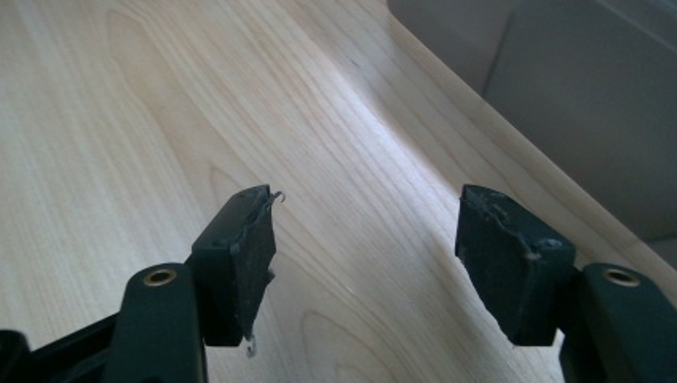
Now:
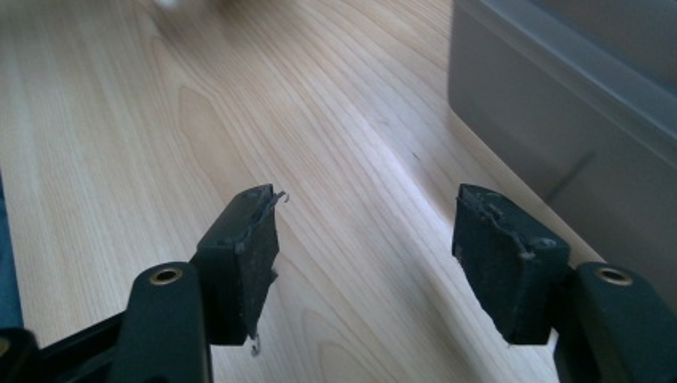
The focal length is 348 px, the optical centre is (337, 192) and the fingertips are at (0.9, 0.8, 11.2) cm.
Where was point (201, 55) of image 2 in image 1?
out of view
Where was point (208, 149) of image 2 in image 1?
[141, 73]
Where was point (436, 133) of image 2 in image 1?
[376, 39]
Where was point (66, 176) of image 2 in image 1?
out of view
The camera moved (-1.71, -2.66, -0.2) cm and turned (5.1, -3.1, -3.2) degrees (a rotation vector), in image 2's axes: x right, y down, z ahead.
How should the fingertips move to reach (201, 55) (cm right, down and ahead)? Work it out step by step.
Match in image 1: out of view, so can't triangulate
Depth by eye ≈ 22.1 cm
Right of the camera = (x - centre x) × depth / focal length = (201 - 337) × 22.1 / 348 = -8.6 cm
Down from the camera = (y - centre y) × depth / focal length = (55 - 192) × 22.1 / 348 = -8.7 cm
From the fingertips = (right, down, depth) - fingertips = (-8.6, -8.7, 22.1) - (0.9, 0.8, 11.2) = (-9.5, -9.5, 10.9) cm
Between the fingers? no
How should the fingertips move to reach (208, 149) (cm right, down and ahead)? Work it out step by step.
Match in image 1: (141, 73)
Lens distortion: small
Corrected for the turn = (141, 73) rotated by (-5.1, 3.1, 3.2) degrees = (176, 100)
Shift in y = 100 - 149 = -49 px
Pixels from centre = 100 - 192 = -92 px
Depth = (focal length × move down - pixels from centre × move ahead) / shift = (348 × (-2.66) - (-92) × (-0.2)) / (-49) = (-925.68 - 18.4) / (-49) = -944.08 / (-49) = 19.3 cm
Right of the camera = (x - centre x) × depth / focal length = (208 - 337) × 19.3 / 348 = -7.2 cm
Down from the camera = (y - centre y) × depth / focal length = (149 - 192) × 19.3 / 348 = -2.4 cm
From the fingertips = (right, down, depth) - fingertips = (-7.2, -2.4, 19.3) - (0.9, 0.8, 11.2) = (-8.1, -3.2, 8.1) cm
Between the fingers? no
